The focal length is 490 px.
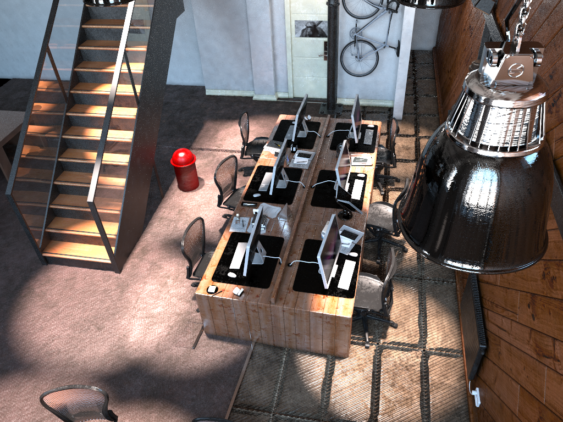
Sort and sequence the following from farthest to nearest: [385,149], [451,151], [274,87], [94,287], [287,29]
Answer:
[274,87] > [287,29] > [385,149] > [94,287] > [451,151]

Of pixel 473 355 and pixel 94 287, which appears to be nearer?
pixel 473 355

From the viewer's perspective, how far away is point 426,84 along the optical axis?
10.7m

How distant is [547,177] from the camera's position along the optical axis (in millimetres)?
1267

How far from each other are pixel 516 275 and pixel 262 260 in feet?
8.92

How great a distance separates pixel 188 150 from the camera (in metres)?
7.84

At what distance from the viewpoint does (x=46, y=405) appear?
431cm

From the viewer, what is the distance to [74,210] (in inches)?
272

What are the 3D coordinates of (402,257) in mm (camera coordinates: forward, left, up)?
(6714, -1669, -647)

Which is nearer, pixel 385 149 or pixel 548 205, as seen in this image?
pixel 548 205

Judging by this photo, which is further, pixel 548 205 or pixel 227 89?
pixel 227 89

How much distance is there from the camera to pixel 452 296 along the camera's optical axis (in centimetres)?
616

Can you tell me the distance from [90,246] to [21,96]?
627 cm

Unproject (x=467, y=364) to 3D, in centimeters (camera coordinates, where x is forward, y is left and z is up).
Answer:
(511, -195, -161)

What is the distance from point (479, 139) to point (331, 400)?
449 centimetres

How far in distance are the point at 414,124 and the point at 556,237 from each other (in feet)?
21.3

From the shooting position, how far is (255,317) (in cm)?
545

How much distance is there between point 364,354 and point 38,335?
13.0 feet

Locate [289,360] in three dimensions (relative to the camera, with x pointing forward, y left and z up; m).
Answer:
(5.56, -0.09, -1.70)

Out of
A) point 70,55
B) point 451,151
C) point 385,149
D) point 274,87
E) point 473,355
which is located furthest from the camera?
point 274,87

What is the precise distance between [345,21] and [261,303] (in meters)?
6.13

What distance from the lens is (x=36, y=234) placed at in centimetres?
671

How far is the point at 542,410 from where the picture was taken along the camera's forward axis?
10.5 feet
